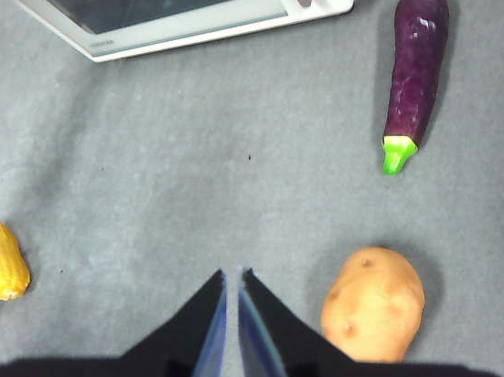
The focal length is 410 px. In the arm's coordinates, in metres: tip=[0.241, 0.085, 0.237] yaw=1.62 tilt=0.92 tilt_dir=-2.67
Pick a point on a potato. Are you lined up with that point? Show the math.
Potato: pixel (373, 303)
Going straight down, the gripper lands at: (357, 339)
Error right in the picture: about 0.014 m
Error up in the picture: about 0.021 m
Picture right, in the arm's axes = (cos(yaw), sin(yaw)) = (cos(1.62), sin(1.62)) = (-0.049, 0.999)
Picture up, in the arm's axes = (-sin(yaw), cos(yaw)) = (-0.999, -0.049)
Move = error right * picture right + error up * picture up = 0.014 * (-0.049, 0.999) + 0.021 * (-0.999, -0.049) = (-0.022, 0.013) m
Target = tip + move = (0.241, 0.085) + (-0.022, 0.013) = (0.219, 0.098) m
Distance to move = sqrt((-0.022)^2 + 0.013^2) = 0.026 m
Lined up (within 0.02 m)? 0.026 >= 0.02, so no
